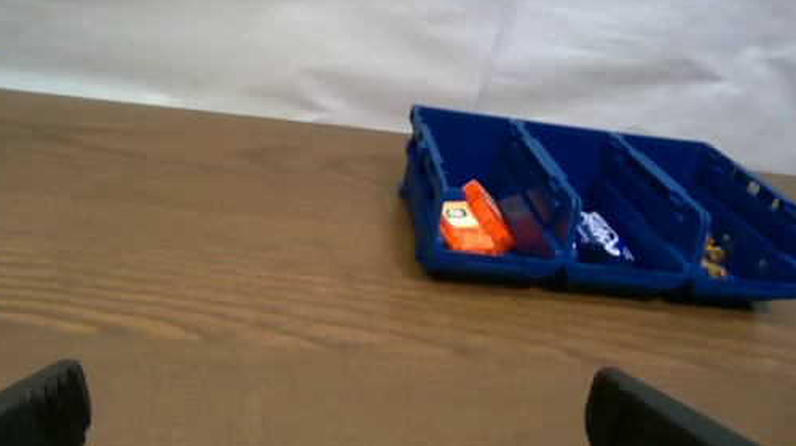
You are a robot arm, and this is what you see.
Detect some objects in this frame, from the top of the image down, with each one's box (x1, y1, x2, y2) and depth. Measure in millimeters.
1. blue plastic bin: [400, 107, 576, 280], 488 mm
2. blue plastic bin: [518, 121, 707, 293], 404 mm
3. orange snack package: [463, 180, 515, 252], 438 mm
4. orange snack package: [440, 201, 502, 255], 406 mm
5. blue snack package: [574, 212, 635, 266], 403 mm

